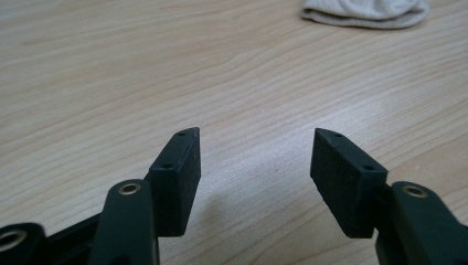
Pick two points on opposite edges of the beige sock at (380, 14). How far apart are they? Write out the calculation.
Real size ≈ 9.9 cm
Opposite edges: (301, 14), (426, 14)
Size in the image = 426 - 301 = 125 px
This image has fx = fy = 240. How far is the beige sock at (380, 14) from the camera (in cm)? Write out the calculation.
Distance = focal length × real size / size in the image = 240 × 9.9 / 125 = 19.0 cm
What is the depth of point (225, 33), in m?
0.20
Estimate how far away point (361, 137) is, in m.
0.14
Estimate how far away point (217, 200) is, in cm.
11.9
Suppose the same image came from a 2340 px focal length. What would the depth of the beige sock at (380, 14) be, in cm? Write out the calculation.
Distance = focal length × real size / size in the image = 2340 × 9.9 / 125 = 185.3 cm
